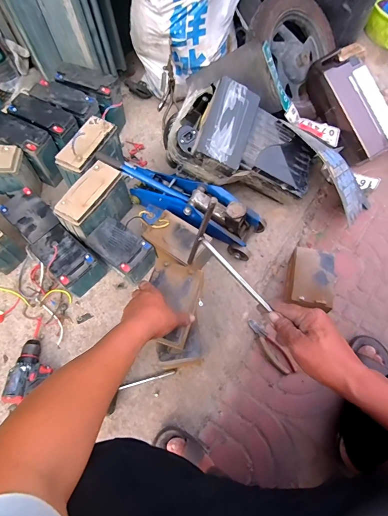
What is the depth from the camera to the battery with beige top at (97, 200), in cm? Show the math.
Edge pixels: (67, 230), (122, 175)
Actual span across the line of sight ~ 20.3 cm
Span in pixels = sqrt((122 - 67)**2 + (230 - 175)**2) = 78 px
Focal length ~ 310 px
Depth = focal length * actual span / span in pixels = 310 * 20.3 / 78 = 80.7 cm
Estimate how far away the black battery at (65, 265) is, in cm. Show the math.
Edge pixels: (44, 235), (94, 285)
Actual span across the line of sight ~ 18.4 cm
Span in pixels = sqrt((94 - 44)**2 + (285 - 235)**2) = 71 px
Depth = focal length * actual span / span in pixels = 310 * 18.4 / 71 = 80.3 cm
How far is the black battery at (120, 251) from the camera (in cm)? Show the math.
Edge pixels: (95, 228), (149, 271)
Actual span across the line of sight ~ 17.6 cm
Span in pixels = sqrt((149 - 95)**2 + (271 - 228)**2) = 69 px
Depth = focal length * actual span / span in pixels = 310 * 17.6 / 69 = 79.1 cm
